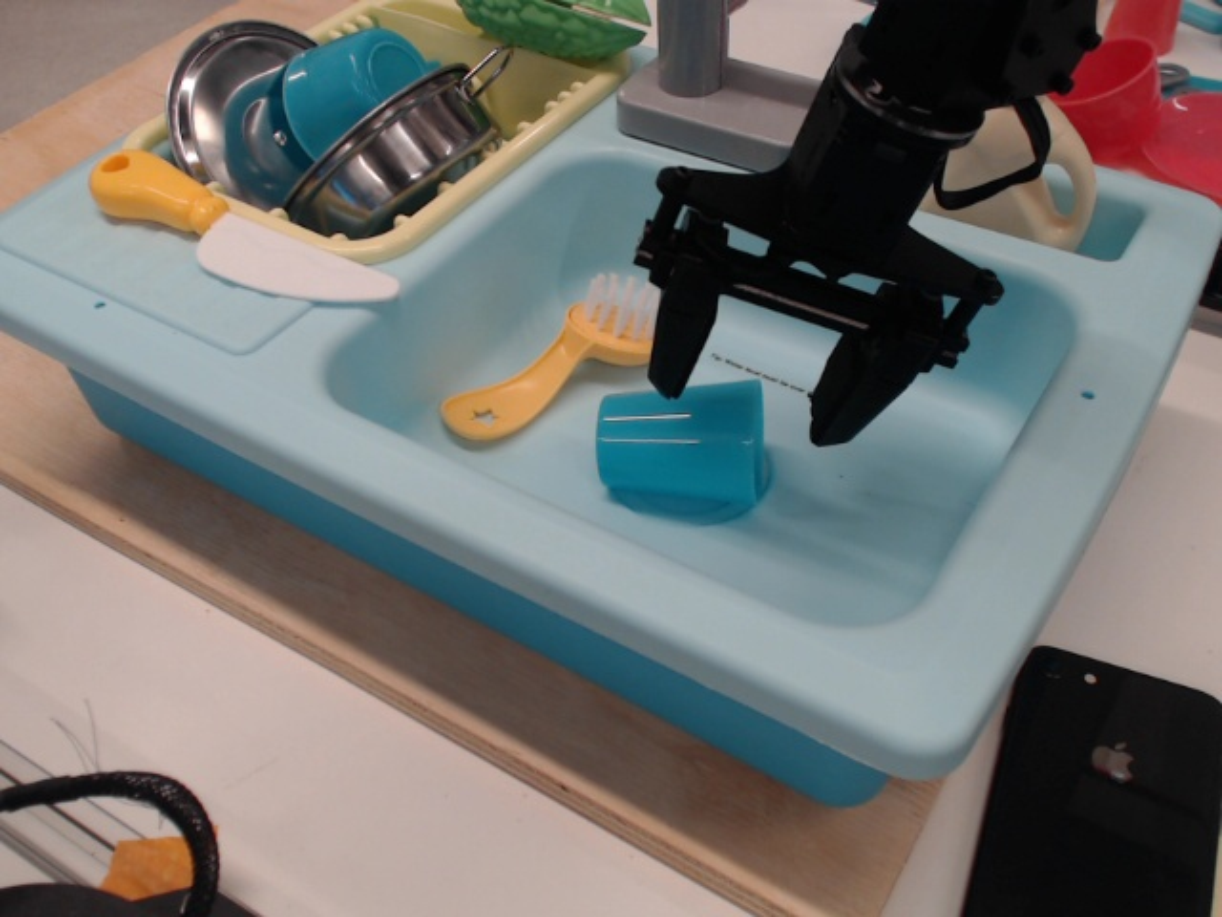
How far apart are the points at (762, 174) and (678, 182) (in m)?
0.03
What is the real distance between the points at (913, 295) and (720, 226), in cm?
5.9
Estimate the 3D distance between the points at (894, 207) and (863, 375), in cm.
5.5
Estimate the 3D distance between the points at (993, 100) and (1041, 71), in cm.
1.3
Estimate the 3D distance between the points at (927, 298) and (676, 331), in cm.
7.2
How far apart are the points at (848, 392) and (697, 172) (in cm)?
8.0
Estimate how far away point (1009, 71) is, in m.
0.27
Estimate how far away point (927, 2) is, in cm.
26.9
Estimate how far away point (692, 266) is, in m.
0.32
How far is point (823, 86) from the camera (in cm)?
32.2
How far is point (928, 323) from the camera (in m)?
0.33
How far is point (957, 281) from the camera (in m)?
0.32
